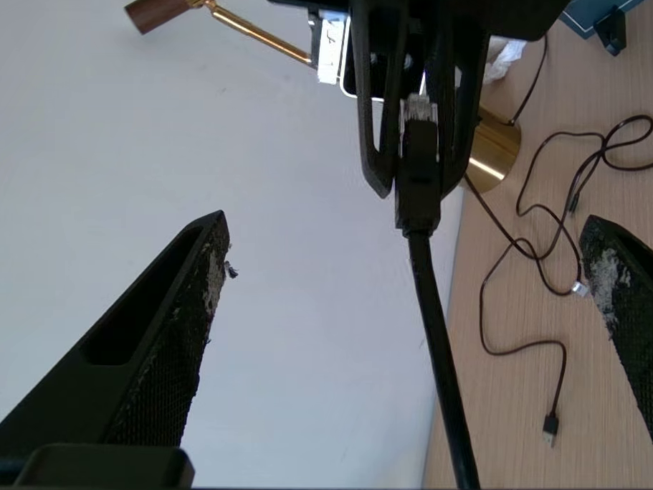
> What's the depth of pixel (544, 125) in this frame?
~62.3 cm.
> Pixel (231, 164) — depth?
~58.9 cm.
> Which is nearest the camera out of pixel (62, 99) and pixel (314, 194)?
Pixel (62, 99).
> What's the straight distance from pixel (608, 106) over to pixel (377, 222)?
~32.2 cm.
